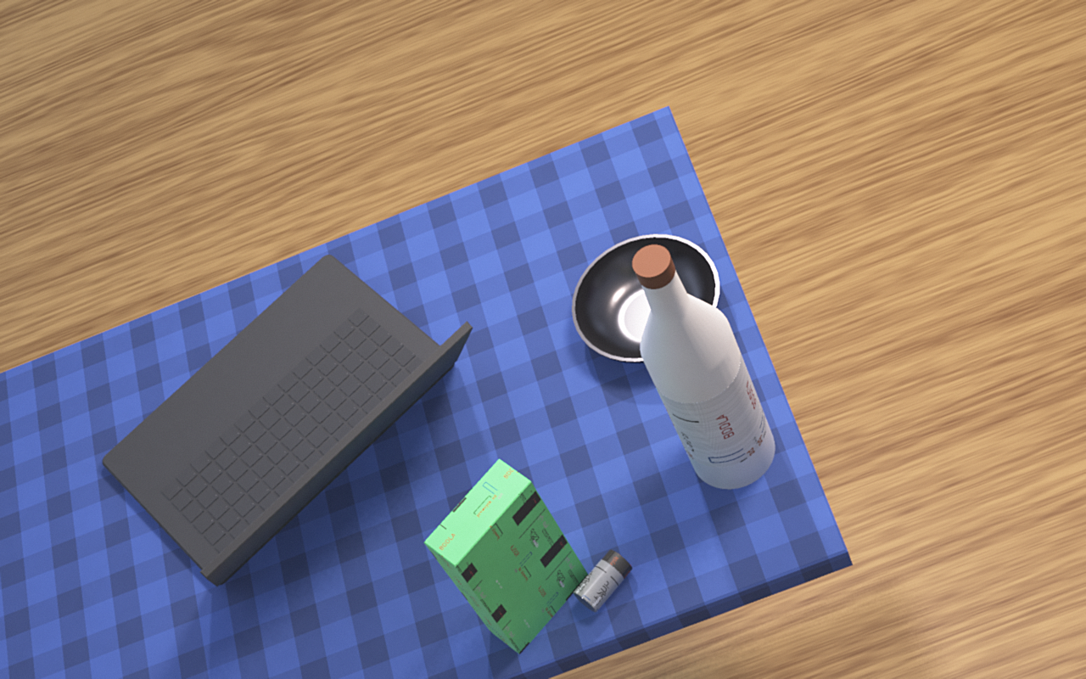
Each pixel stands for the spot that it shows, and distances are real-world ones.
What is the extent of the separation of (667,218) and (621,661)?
748 mm

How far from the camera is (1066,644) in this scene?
226.9cm

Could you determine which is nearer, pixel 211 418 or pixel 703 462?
pixel 703 462

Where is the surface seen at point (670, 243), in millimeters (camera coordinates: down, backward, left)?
(-91, -1831, -121)

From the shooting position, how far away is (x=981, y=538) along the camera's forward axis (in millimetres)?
2372

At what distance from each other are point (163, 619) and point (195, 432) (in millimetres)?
194

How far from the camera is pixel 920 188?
267.8 cm

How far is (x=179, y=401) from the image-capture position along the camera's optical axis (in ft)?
6.32

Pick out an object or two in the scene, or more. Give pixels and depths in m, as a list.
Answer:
- bottle [702, 378]: 1.557 m
- battery [602, 580]: 1.664 m

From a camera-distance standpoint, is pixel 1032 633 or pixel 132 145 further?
pixel 132 145

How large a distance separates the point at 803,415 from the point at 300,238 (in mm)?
868

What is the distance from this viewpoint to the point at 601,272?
1.84 meters

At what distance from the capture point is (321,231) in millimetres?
2958

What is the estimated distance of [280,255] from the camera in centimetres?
295.7

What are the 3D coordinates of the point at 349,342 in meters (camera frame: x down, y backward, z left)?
(0.003, -1.901, 0.190)

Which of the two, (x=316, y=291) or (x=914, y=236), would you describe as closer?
(x=316, y=291)

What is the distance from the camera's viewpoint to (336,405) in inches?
73.41

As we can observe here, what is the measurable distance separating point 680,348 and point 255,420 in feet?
1.72
